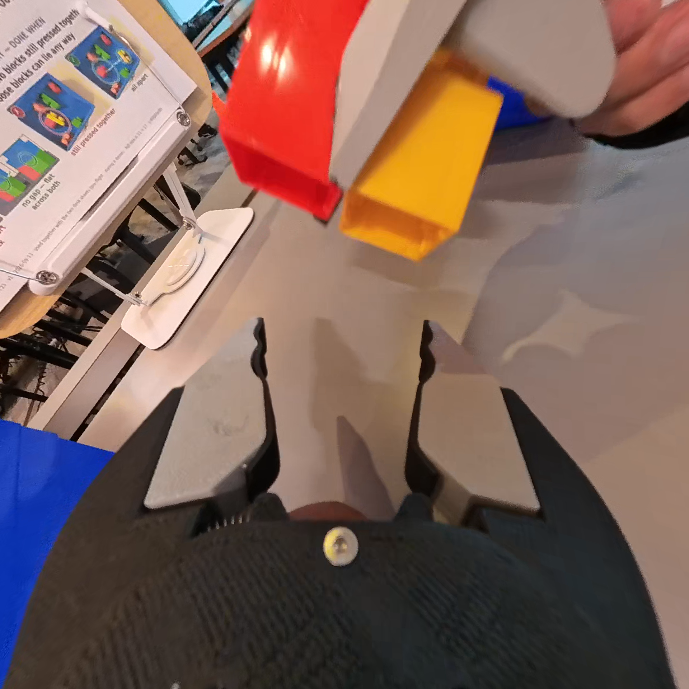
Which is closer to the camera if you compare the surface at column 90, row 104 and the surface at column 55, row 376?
the surface at column 90, row 104
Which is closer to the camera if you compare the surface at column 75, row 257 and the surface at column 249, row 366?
the surface at column 249, row 366
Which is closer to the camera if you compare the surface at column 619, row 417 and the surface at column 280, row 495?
the surface at column 619, row 417
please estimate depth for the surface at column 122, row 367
0.373 m
